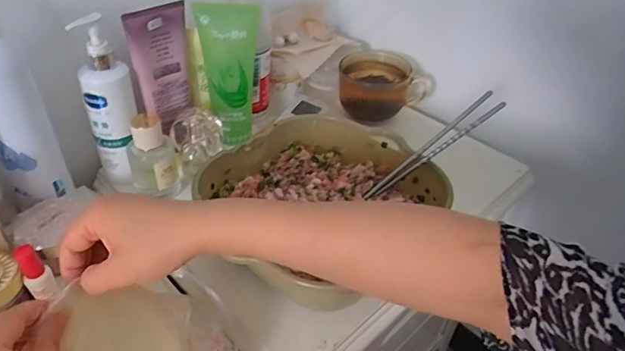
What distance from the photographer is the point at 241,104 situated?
1.881 feet

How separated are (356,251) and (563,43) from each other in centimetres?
48.8

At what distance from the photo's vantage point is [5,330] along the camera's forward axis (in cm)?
27.7

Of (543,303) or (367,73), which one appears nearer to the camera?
(543,303)

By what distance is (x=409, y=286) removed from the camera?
0.993 feet

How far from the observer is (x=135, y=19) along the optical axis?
18.81 inches

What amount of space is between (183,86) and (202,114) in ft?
0.130

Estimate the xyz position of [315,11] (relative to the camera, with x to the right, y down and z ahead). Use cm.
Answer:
(0.4, -25.7, 72.6)

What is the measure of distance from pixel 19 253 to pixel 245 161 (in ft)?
0.775

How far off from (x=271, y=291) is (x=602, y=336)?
0.901 feet

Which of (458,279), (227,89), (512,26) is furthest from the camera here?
(512,26)

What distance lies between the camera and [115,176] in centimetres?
55.3

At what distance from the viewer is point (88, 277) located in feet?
1.026

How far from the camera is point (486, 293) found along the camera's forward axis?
0.287 meters

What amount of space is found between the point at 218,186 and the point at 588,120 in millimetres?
661

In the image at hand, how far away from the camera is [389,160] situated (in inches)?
21.22

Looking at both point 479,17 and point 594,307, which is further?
point 479,17

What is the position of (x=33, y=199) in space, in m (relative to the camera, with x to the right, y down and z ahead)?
(-0.298, 0.026, 0.487)

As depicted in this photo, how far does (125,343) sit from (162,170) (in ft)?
0.717

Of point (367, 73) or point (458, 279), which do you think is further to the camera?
point (367, 73)

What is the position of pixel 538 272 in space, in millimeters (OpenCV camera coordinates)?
(129, 56, 274)

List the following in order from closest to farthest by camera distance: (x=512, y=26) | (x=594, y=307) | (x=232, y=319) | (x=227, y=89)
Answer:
(x=594, y=307) → (x=232, y=319) → (x=227, y=89) → (x=512, y=26)

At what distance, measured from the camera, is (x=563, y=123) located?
2.734 feet
